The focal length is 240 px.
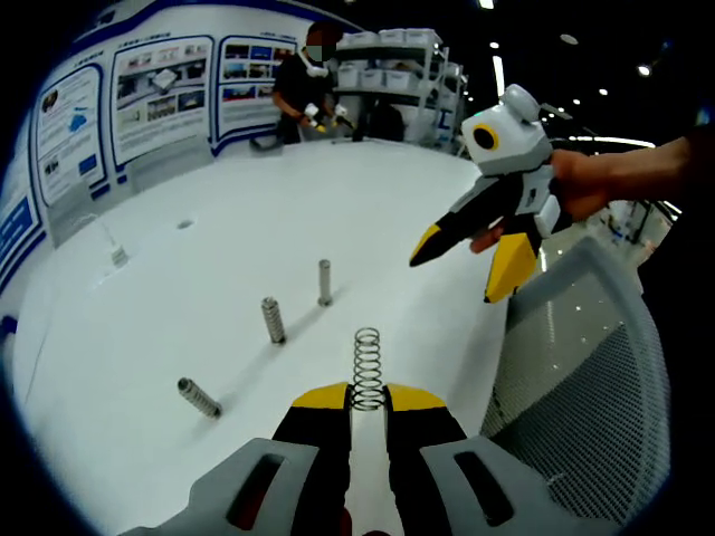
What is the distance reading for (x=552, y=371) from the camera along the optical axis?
0.186 m

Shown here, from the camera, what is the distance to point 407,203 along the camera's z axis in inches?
21.84

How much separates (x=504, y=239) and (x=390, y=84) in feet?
8.773

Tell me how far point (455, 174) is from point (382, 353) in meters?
0.949

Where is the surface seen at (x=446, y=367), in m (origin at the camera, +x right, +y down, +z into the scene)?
(0.087, 0.098, 0.221)

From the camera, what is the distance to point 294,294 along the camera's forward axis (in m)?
0.284

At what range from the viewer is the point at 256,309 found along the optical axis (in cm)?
25.8

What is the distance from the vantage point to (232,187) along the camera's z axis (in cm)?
58.2

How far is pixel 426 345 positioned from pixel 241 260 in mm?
282

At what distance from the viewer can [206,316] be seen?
0.778ft

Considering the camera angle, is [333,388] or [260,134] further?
[260,134]

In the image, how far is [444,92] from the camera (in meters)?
2.410

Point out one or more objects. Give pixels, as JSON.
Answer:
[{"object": "spring", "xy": [366, 355]}]

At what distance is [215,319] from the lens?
237 millimetres

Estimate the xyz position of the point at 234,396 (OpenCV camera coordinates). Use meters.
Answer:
(-0.117, 0.113, 0.173)

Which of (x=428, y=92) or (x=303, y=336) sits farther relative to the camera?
(x=428, y=92)

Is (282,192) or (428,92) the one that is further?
(428,92)

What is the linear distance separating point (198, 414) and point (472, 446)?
0.221m
